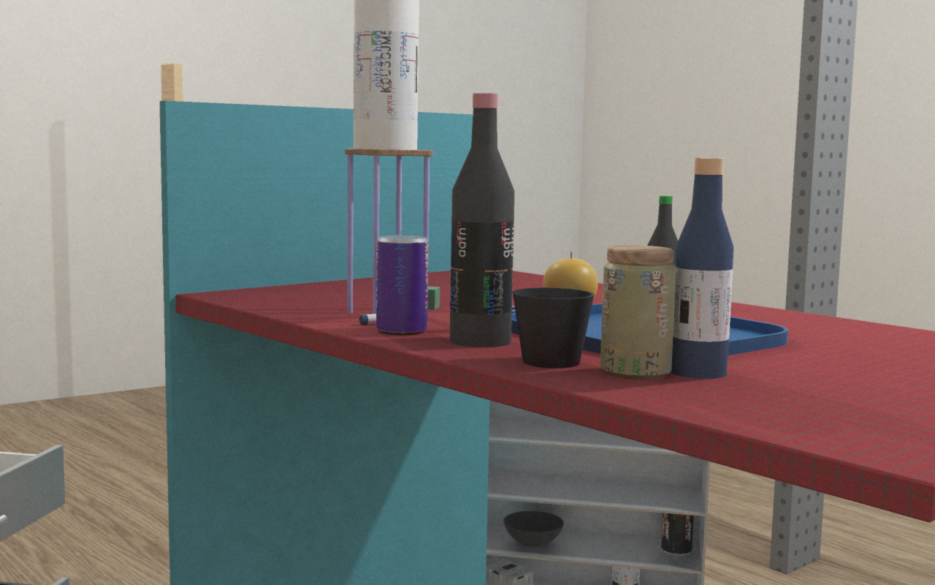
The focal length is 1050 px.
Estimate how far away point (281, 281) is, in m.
1.776
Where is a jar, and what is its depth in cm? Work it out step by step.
Position in the image: (638, 312)
Opposite edges: (635, 378), (640, 245)
Apparent span = sqrt((640 - 635)**2 + (378 - 245)**2) = 133 px
Actual span ~ 13.8 cm
Depth = focal length * actual span / apparent span = 1050 * 13.8 / 133 = 108.9 cm
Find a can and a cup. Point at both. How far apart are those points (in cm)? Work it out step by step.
Can: pixel (402, 284), depth ~ 132.0 cm
Cup: pixel (552, 325), depth ~ 113.7 cm
Gap across the image ~ 18.0 cm
Depth gap = 132.0 - 113.7 = 18.3 cm
Total distance = sqrt(gap across the image**2 + depth gap**2) = sqrt(18.0**2 + 18.3**2) = 25.7 cm
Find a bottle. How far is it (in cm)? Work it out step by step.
Position in the image: (482, 238)
Opposite edges: (480, 347), (485, 93)
Apparent span = sqrt((485 - 480)**2 + (347 - 93)**2) = 254 px
Actual span ~ 30.1 cm
Depth = focal length * actual span / apparent span = 1050 * 30.1 / 254 = 124.4 cm
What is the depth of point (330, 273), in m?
1.842
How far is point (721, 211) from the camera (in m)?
1.109
